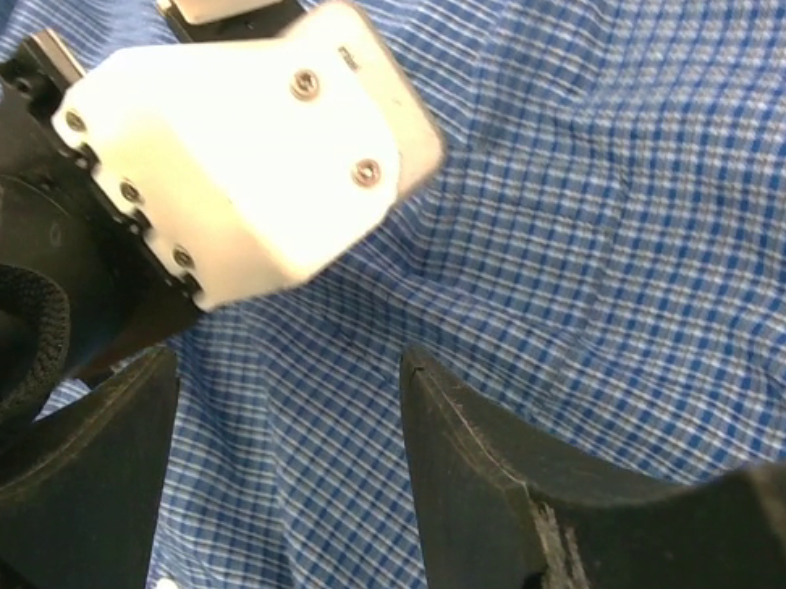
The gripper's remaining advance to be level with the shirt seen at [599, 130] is 9.6 centimeters.
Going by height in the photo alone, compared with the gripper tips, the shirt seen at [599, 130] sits higher.
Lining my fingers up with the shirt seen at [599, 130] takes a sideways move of 10.5 centimeters right.
